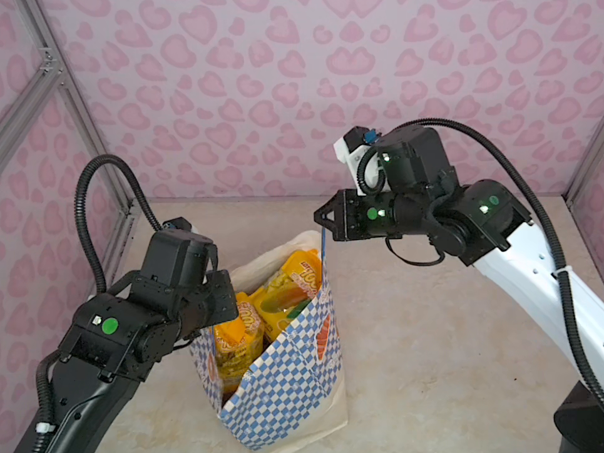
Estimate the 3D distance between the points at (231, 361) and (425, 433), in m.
0.398
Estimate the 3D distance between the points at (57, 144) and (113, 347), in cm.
72.9
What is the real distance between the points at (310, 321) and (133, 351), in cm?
32.5
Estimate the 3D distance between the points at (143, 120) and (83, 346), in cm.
76.7
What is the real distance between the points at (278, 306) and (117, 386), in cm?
39.7
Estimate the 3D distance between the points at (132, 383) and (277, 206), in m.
0.820
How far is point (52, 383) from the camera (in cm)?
41.8
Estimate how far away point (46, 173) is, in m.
0.944
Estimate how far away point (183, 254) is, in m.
0.488
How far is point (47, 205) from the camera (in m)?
0.950
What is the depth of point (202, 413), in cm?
87.7
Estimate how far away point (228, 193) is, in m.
1.247
